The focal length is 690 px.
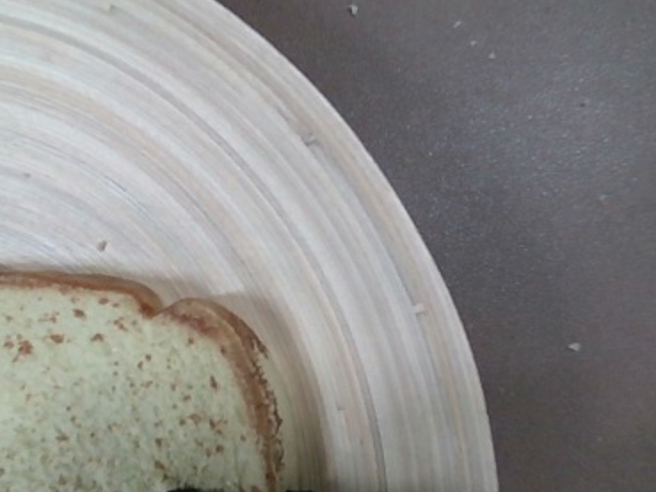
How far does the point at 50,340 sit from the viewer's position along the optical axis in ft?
0.48

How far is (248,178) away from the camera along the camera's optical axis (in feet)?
0.50

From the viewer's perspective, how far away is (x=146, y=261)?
0.17 m

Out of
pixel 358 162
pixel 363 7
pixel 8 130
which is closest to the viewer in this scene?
pixel 358 162

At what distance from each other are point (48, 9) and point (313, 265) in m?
0.09

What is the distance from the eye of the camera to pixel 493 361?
0.18m

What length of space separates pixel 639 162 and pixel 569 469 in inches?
3.21

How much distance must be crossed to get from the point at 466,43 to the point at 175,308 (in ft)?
0.35

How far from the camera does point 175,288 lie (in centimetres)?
16.4

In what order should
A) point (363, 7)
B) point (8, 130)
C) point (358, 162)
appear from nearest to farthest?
point (358, 162)
point (8, 130)
point (363, 7)

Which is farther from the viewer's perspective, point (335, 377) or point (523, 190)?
point (523, 190)

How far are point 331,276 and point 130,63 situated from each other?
6.7 cm

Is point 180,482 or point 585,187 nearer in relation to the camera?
point 180,482

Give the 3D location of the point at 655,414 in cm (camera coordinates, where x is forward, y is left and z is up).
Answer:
(17.8, -8.3, -4.3)

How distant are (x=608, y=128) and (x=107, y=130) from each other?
127 millimetres

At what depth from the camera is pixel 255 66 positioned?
14.7 cm

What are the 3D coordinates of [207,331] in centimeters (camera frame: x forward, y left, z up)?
(14.5, 2.6, -1.8)

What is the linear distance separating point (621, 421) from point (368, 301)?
0.08 meters

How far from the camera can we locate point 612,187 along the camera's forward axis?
18.3 centimetres

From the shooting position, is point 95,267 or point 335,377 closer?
point 335,377

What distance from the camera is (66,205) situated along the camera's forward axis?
0.17 metres

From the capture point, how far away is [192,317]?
0.481 ft

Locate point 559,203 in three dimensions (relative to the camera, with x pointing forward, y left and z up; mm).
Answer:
(184, -60, 11)
